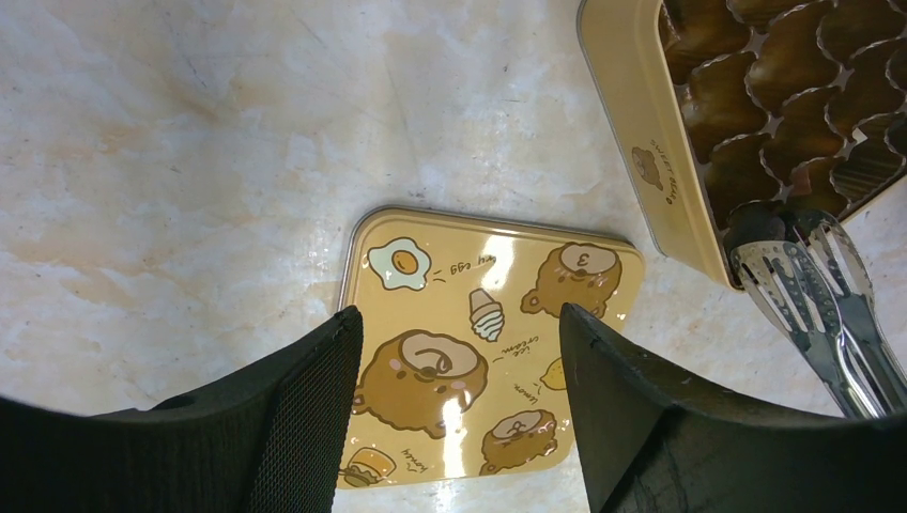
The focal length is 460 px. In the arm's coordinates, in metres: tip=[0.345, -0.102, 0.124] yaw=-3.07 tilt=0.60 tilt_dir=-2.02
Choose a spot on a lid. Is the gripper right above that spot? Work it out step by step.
Lid: pixel (461, 283)
Going straight down, the gripper lands at: (400, 232)
Offset right in the image: about 0.033 m
Offset up in the image: about -0.033 m
Image right, in the arm's axes = (cos(yaw), sin(yaw)) = (cos(-3.07), sin(-3.07)) = (-0.997, -0.072)
Image up, in the arm's axes = (-sin(yaw), cos(yaw)) = (0.072, -0.997)
Move = offset right * image right + offset up * image up = 0.033 * (-0.997, -0.072) + (-0.033) * (0.072, -0.997) = (-0.035, 0.031) m
New position = tip + move = (0.345, -0.102) + (-0.035, 0.031) = (0.310, -0.071) m
Distance to move = sqrt((-0.035)^2 + 0.031^2) = 0.047 m
Lined up (within 0.02 m)? 0.047 >= 0.02, so no
